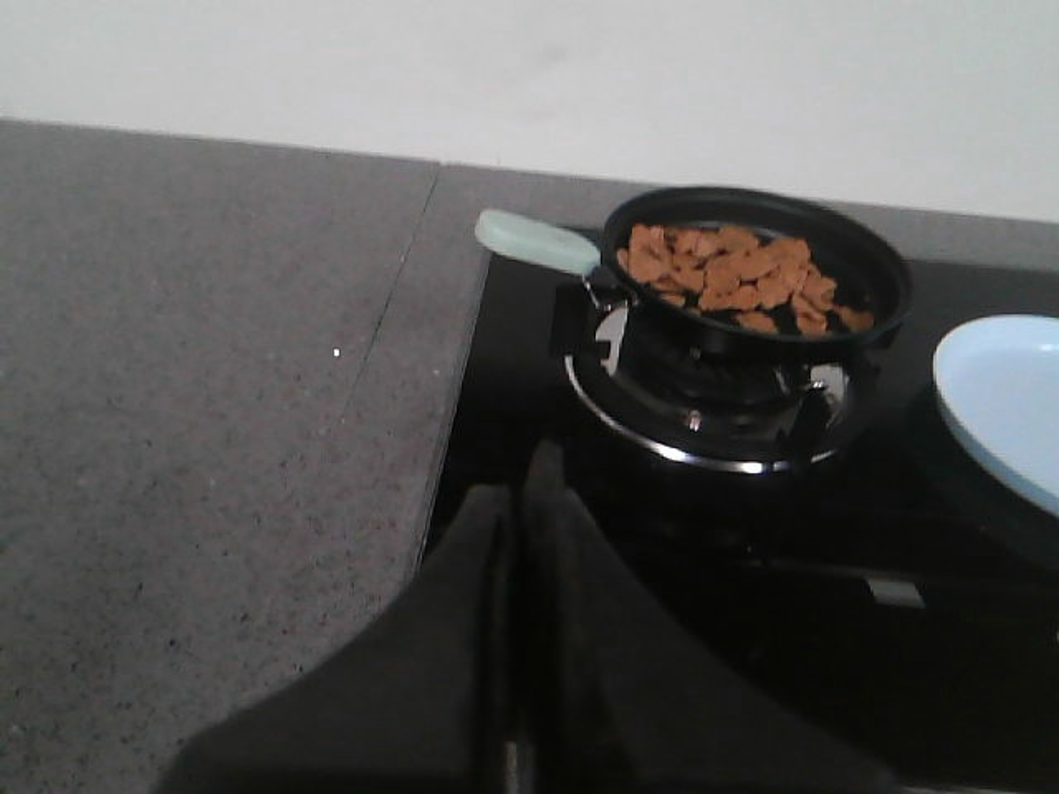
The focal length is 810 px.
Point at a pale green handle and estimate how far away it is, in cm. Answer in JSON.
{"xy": [513, 235], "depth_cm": 37.4}
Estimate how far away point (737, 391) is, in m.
0.43
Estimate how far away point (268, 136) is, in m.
0.72
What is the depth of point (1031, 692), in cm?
33.8
